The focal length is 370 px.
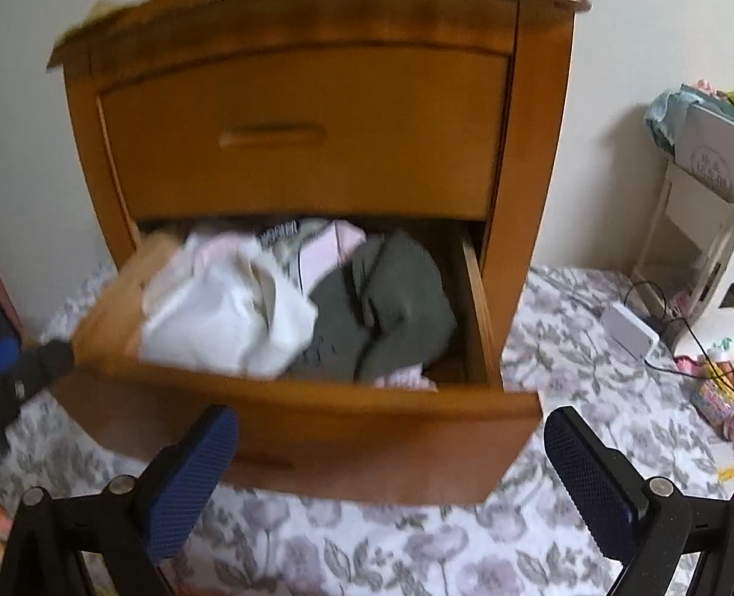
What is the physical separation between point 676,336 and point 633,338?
4.58 inches

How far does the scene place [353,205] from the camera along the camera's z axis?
1.077 feet

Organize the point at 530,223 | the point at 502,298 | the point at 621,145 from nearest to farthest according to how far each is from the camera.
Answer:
1. the point at 530,223
2. the point at 502,298
3. the point at 621,145

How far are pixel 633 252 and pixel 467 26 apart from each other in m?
0.75

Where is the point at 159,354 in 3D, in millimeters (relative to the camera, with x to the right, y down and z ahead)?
(-182, 49, 283)

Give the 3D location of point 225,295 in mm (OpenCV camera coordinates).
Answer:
(-121, -2, 299)

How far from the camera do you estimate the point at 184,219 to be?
1.417ft

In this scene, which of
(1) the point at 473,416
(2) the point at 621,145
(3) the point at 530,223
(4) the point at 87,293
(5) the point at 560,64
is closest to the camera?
(1) the point at 473,416

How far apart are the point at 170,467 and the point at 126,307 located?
0.34m

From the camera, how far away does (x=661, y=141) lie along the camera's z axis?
51.0 centimetres

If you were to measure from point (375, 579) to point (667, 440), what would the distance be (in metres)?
0.46

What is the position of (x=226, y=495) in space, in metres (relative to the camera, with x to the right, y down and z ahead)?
(-0.177, 0.242, 0.385)

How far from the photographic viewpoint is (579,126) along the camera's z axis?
56.1cm

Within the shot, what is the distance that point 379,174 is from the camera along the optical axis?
1.004ft

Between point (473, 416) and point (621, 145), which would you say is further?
point (621, 145)

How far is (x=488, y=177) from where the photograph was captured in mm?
296

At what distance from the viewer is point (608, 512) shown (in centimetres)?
6.6

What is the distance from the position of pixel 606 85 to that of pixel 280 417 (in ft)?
2.47

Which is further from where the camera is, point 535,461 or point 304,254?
point 535,461

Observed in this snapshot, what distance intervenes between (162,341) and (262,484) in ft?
0.49

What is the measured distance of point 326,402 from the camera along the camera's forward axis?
0.18 m

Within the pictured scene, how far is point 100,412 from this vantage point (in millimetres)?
234
